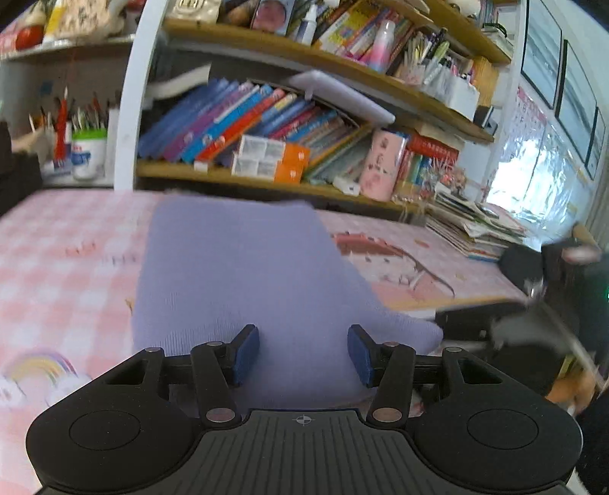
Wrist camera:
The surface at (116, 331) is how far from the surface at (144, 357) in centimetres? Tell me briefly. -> distance from the surface at (144, 357) to the surface at (116, 331) is roughly 13.7cm
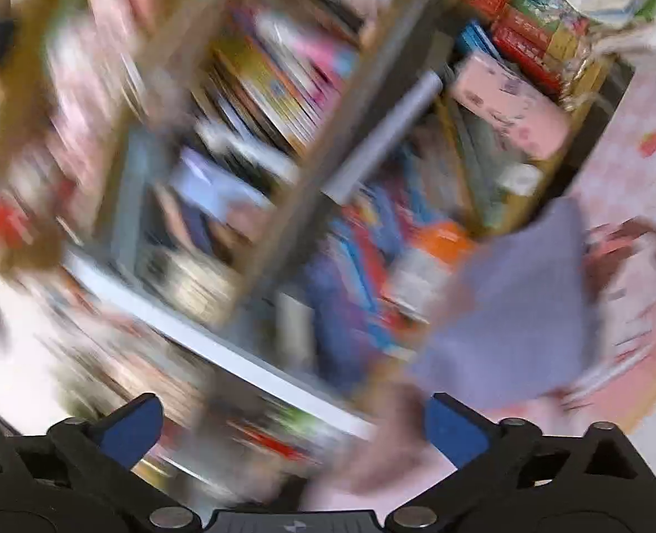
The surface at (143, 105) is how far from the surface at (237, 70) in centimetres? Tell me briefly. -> distance from the surface at (237, 70) to the surface at (143, 105) is roughly 15.9cm
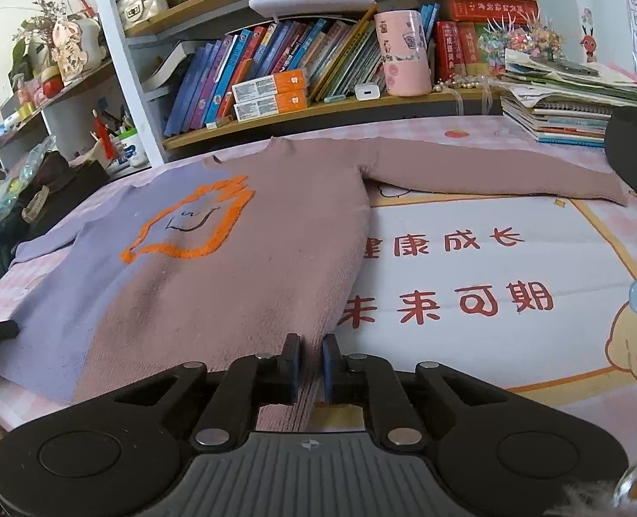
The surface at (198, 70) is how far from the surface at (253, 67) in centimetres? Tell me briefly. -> distance from the surface at (253, 67) to the surface at (198, 70) is roughly 13.4cm
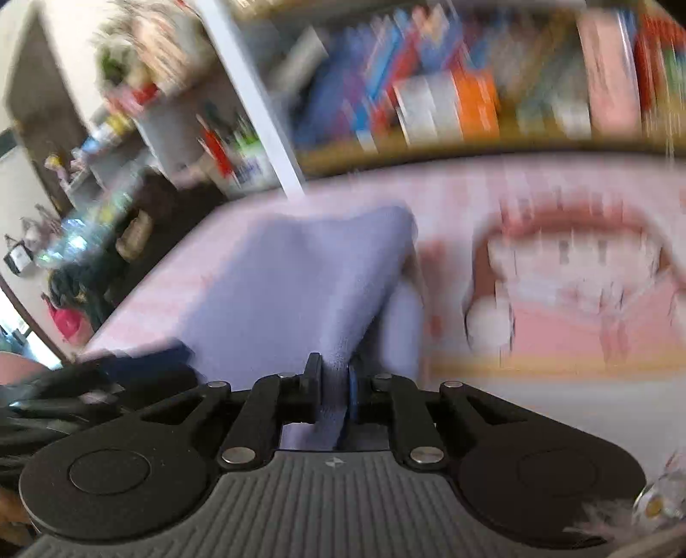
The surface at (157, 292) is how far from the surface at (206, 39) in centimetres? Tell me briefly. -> distance from the surface at (206, 39) to the surface at (157, 292) is roughly 47.0cm
